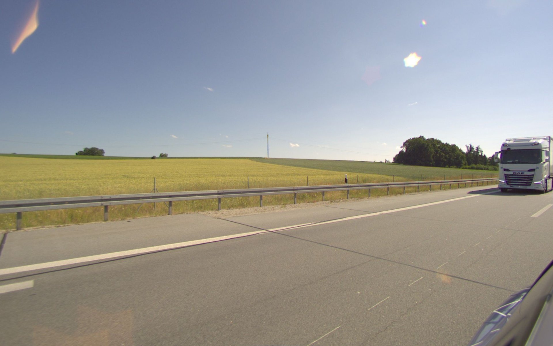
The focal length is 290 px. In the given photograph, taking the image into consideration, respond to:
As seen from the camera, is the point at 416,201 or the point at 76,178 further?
the point at 76,178

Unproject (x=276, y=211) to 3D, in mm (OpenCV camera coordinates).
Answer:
(141, 1454, 10398)

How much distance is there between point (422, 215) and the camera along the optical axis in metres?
9.56

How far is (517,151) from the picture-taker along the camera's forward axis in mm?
21840

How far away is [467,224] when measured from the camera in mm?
7954

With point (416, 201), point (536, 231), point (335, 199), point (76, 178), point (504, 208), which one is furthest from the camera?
point (76, 178)

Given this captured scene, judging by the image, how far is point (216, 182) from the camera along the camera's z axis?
2813 centimetres

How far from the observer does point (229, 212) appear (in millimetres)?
10186

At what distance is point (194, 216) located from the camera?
9260 mm

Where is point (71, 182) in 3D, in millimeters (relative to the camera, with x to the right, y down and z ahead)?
(-16927, 1004, 24060)

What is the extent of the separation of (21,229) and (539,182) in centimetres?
2698

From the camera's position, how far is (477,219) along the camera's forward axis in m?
8.79

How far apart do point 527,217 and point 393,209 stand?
399 centimetres

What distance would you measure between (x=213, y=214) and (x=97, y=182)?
63.6 feet

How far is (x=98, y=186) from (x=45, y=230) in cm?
1725

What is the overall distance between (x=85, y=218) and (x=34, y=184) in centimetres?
1643

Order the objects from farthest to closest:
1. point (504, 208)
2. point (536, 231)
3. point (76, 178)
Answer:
point (76, 178) > point (504, 208) > point (536, 231)

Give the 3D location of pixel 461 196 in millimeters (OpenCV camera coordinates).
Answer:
(10674, 1472, 16149)

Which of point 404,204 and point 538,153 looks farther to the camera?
point 538,153

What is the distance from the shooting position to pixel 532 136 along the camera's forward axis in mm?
21551

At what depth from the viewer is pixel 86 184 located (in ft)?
74.3

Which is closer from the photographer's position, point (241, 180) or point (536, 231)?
point (536, 231)

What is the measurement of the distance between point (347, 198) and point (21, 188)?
2186cm
